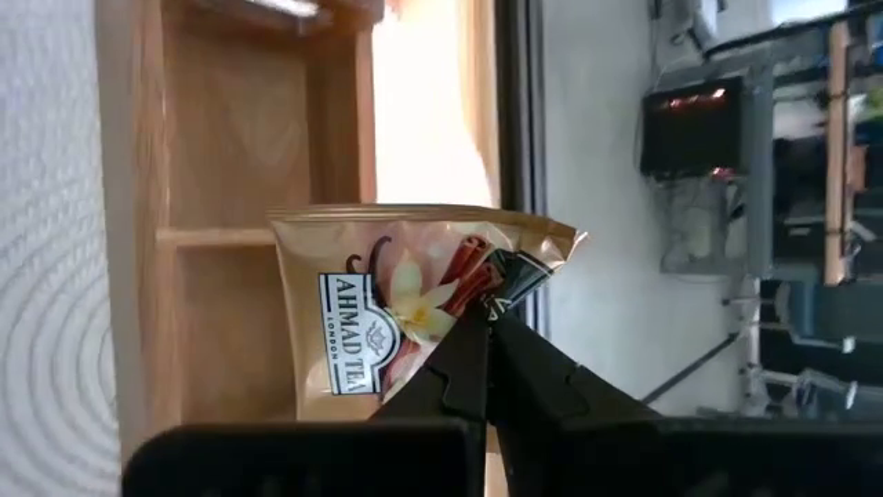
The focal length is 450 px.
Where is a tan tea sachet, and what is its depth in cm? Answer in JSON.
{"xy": [374, 318], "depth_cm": 10.6}
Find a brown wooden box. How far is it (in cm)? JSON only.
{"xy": [222, 166], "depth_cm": 17.1}
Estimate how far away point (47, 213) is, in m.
0.140
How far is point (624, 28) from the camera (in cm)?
219.0
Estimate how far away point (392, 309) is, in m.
0.106
